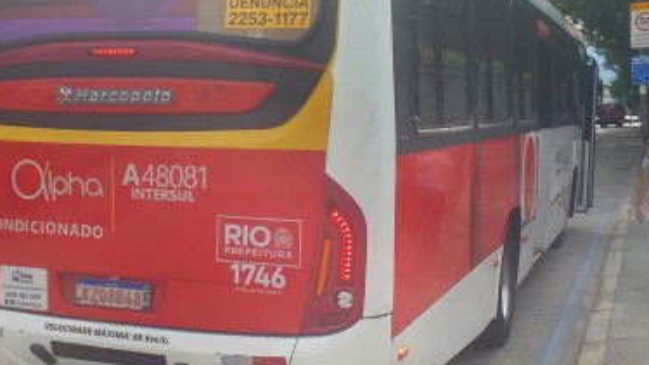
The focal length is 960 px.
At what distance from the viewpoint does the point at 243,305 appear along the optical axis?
4265mm

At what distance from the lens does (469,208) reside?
611 centimetres

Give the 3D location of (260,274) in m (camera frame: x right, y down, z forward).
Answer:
(-0.28, 0.40, 4.23)

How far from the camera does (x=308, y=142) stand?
4176 millimetres

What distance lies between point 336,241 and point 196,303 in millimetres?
714

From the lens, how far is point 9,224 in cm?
470

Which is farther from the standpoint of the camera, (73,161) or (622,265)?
(622,265)

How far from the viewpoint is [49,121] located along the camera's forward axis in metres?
4.59

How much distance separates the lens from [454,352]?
5.87 m

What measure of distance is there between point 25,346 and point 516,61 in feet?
16.0

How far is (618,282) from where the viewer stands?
10094 mm

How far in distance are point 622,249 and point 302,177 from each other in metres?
9.10

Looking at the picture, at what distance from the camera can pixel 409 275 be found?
184 inches

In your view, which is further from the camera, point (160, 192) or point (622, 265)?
point (622, 265)

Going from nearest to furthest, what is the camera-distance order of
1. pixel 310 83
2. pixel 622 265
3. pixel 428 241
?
pixel 310 83, pixel 428 241, pixel 622 265

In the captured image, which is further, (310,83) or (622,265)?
(622,265)

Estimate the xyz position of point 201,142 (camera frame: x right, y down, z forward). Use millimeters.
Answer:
(-556, -180, 4299)

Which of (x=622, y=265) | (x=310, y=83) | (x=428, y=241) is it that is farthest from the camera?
(x=622, y=265)

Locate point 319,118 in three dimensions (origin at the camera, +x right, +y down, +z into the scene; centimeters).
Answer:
(-2, -28, 417)

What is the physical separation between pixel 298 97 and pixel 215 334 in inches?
44.3

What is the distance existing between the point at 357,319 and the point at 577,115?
32.7 ft

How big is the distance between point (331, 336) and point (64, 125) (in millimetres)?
1629

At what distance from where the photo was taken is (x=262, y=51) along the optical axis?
4.24 meters
